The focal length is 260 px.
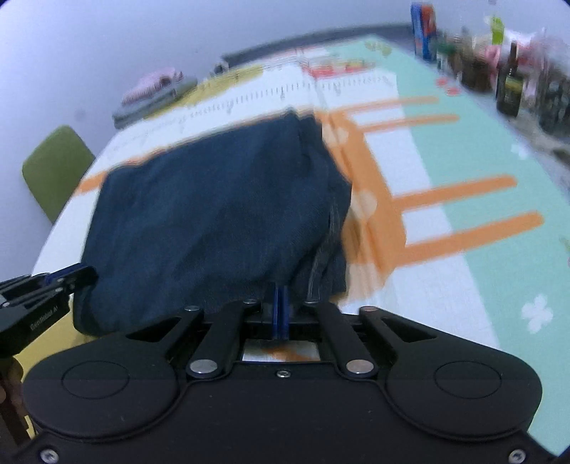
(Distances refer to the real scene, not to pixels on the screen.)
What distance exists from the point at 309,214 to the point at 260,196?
1.80 inches

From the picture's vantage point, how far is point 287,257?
0.592 ft

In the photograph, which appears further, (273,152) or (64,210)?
(64,210)

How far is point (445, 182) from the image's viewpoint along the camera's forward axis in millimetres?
262

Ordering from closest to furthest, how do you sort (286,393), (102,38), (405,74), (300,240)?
(286,393)
(300,240)
(405,74)
(102,38)

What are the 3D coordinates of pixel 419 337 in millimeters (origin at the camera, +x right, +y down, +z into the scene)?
(42, 33, 69)

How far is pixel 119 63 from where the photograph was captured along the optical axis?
1516mm

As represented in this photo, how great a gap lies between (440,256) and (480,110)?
329mm

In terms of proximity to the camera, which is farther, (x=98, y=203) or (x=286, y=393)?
(x=98, y=203)

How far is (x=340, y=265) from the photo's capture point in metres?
0.205

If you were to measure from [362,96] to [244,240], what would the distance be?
1.271ft

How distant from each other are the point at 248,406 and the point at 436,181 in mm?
300

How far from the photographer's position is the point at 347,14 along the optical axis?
143.0cm

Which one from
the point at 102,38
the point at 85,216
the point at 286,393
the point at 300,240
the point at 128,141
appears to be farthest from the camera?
the point at 102,38

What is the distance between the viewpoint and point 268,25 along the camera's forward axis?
4.967ft

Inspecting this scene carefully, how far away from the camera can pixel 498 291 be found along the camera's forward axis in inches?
6.68

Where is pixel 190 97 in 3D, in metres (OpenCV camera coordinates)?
(-0.262, -0.368, 0.679)

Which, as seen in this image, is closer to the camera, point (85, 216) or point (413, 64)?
point (85, 216)

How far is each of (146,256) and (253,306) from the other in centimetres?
17.2

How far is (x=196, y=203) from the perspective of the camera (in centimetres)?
24.8

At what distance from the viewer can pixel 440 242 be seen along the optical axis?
0.218 m

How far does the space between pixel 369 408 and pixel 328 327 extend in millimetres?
36

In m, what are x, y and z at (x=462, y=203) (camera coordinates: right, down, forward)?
(0.192, -0.025, 0.239)
